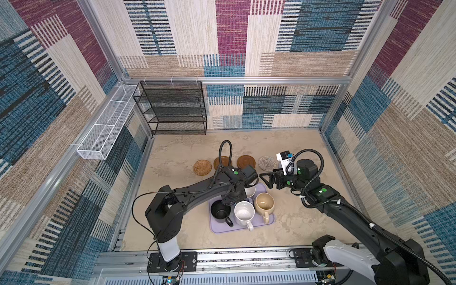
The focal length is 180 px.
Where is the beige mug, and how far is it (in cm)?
(264, 202), 89.3 cm
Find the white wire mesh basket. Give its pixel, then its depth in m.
(101, 136), 0.738 m
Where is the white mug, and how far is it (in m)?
(244, 211), 0.866 m
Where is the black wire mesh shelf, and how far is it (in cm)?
(167, 106), 111.1 cm
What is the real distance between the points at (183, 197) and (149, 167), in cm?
68.2
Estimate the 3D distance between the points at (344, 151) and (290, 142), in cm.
31.0
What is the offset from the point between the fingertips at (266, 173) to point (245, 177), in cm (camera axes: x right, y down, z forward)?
-10.8, -0.4, -14.7
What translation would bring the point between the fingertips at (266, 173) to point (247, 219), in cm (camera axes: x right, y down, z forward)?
-8.8, 19.4, -3.5
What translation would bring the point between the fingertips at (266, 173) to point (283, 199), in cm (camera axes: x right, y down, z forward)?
11.0, 15.1, 12.3
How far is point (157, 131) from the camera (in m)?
1.122
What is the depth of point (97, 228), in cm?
77.0
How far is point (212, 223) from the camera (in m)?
0.844
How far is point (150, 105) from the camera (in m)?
1.073
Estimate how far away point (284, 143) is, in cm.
117.4
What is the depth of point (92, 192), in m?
0.745
